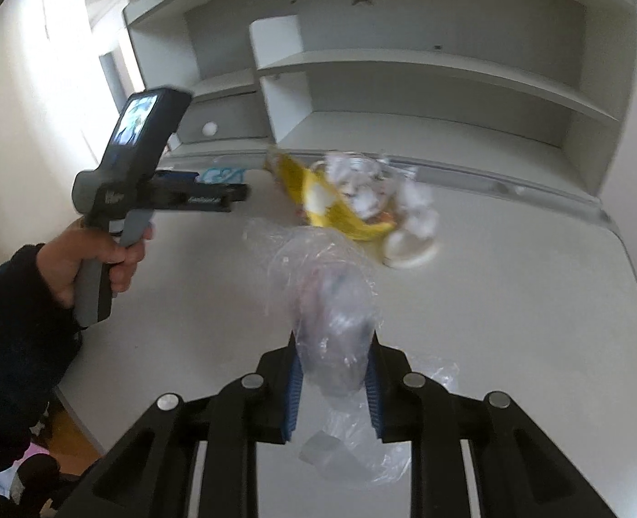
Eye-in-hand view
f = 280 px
Find the depth of pixel (405, 124). Measure in centimeters. No need to be exact.
=> 40 centimeters
Looking at this photo, what's the depth of pixel (244, 247), in centimeters? No need to be exact.
=> 26 centimeters
Which object, pixel (459, 411) or pixel (564, 327), has more distance to the camera?
=> Pixel (564, 327)
camera-to-pixel (517, 121) minus camera-to-pixel (468, 405), in centimeters? No need to be exact.
=> 27 centimeters
Can you estimate how far pixel (468, 405) is from pixel (244, 247), in centimeters? No need to be exact.
=> 23 centimeters
